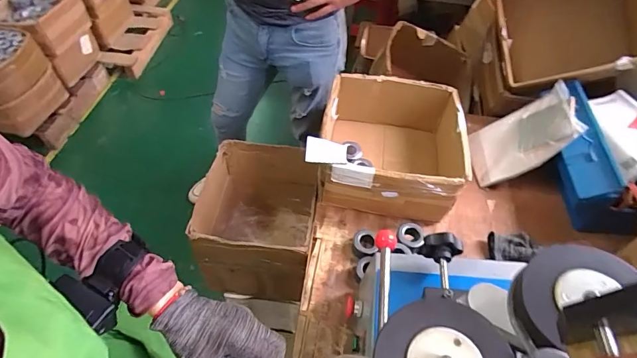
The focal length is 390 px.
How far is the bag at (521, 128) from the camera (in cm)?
101.3
